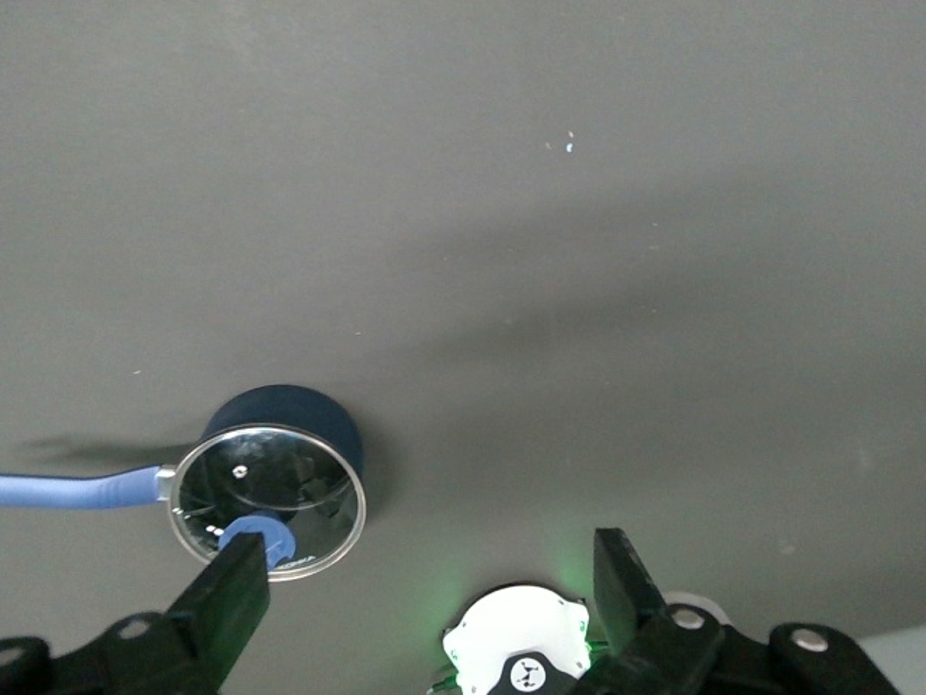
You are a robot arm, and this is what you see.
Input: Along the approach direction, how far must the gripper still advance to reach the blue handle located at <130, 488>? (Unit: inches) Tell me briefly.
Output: I'd say 12.9 inches.
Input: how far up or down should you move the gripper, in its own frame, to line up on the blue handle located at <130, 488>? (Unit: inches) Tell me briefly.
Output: Move 3.5 inches down.
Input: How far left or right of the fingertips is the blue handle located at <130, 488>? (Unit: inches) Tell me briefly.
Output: Around 11.5 inches left.
